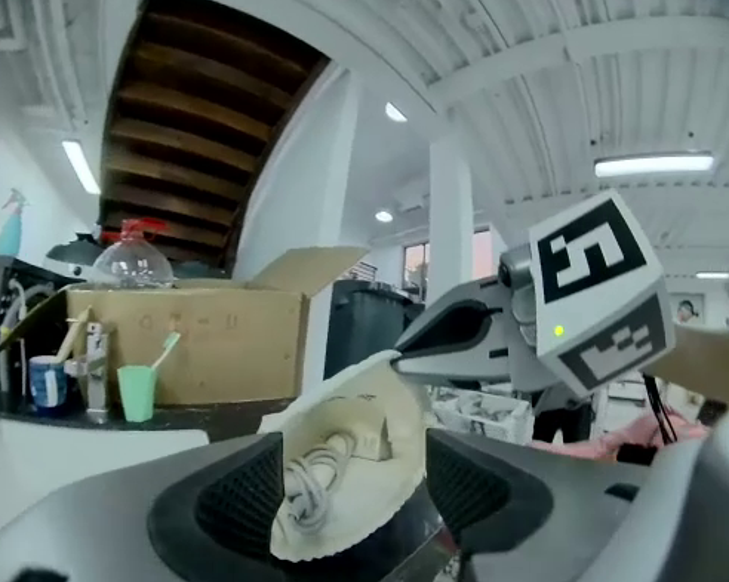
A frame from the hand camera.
<question>how far behind pixel (279, 313), depth-wise, is pixel (199, 237)? A rough figure will do. Reply in plain English.</question>
<answer>Seen from the camera, pixel (199, 237) lies further off than pixel (279, 313) by about 50 inches.</answer>
<question>Is it the case that pixel (209, 336) is closer to the camera than pixel (531, 197)?</question>
<answer>Yes</answer>
<question>Say the depth of pixel (437, 262). A rough figure will do. Reply in plain English.</question>
<answer>In camera coordinates, pixel (437, 262) has a depth of 57 inches.</answer>
<question>Guess how far pixel (211, 302) is from the lens. A rough figure will do. Reply in plain English.</question>
<answer>The depth of pixel (211, 302) is 16 inches.</answer>
